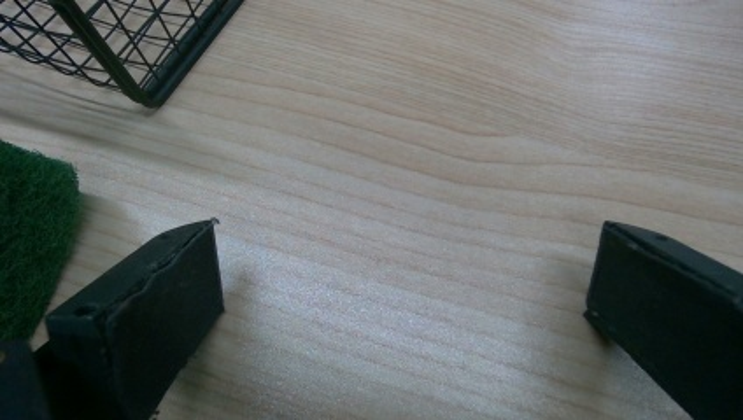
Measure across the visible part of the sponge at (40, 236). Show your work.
Actual size ≈ 4.1 cm
Opposite edges: (40, 154), (40, 321)
Apparent size = 321 − 154 = 167 px
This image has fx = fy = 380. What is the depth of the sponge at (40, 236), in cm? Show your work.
Depth = focal length × actual size / apparent size = 380 × 4.1 / 167 = 9.3 cm
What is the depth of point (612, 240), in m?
0.074
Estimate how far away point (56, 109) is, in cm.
12.5
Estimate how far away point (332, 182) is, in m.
0.112
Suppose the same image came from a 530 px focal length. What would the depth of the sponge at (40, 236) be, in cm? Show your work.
Depth = focal length × actual size / apparent size = 530 × 4.1 / 167 = 13.0 cm
